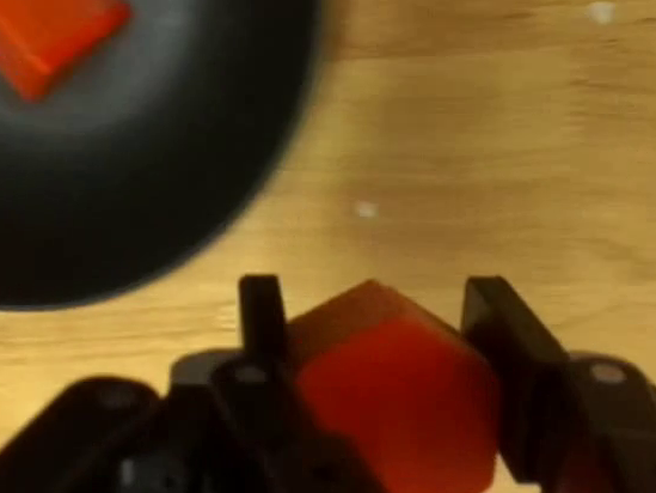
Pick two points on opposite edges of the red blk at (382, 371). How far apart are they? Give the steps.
Real size ≈ 4.1 cm
Edges: (322, 305), (489, 487)
Apparent size = sqrt((489 - 322)^2 + (487 - 305)^2) = 247 px
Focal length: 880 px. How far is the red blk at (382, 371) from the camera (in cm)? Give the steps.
Distance = focal length * real size / apparent size = 880 * 4.1 / 247 = 14.6 cm
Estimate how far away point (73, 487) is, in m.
0.100
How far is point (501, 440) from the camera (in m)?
0.147
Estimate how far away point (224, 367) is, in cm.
12.7
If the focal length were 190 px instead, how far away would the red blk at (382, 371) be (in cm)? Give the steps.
Distance = focal length * real size / apparent size = 190 * 4.1 / 247 = 3.2 cm
